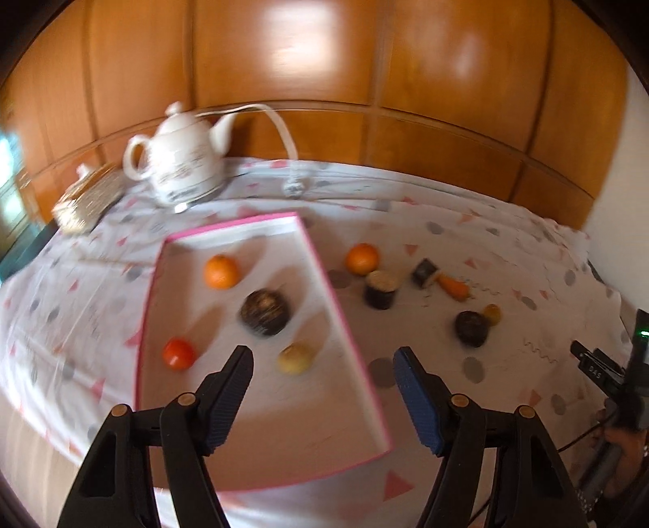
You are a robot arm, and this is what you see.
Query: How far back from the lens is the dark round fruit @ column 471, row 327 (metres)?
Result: 0.226
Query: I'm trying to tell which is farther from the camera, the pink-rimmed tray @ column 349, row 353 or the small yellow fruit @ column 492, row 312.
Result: small yellow fruit
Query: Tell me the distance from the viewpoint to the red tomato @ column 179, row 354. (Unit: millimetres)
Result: 181
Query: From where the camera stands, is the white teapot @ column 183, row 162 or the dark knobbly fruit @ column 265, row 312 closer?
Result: dark knobbly fruit
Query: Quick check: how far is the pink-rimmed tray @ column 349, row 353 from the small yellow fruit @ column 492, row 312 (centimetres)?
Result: 18.6
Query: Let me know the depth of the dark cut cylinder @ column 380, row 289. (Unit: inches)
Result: 9.6
